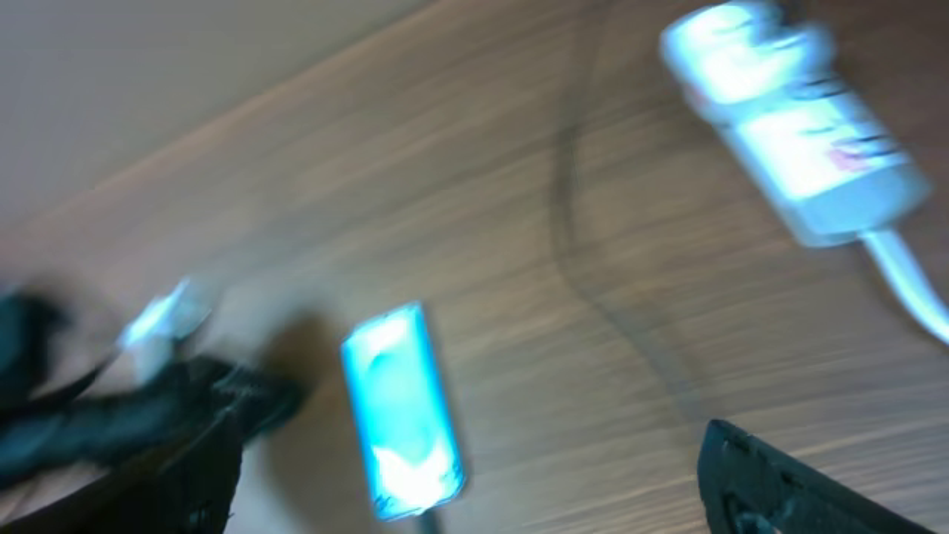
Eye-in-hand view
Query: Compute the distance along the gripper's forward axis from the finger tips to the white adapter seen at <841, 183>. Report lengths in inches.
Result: That'd be 9.0 inches.
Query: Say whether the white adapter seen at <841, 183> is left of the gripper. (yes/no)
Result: No
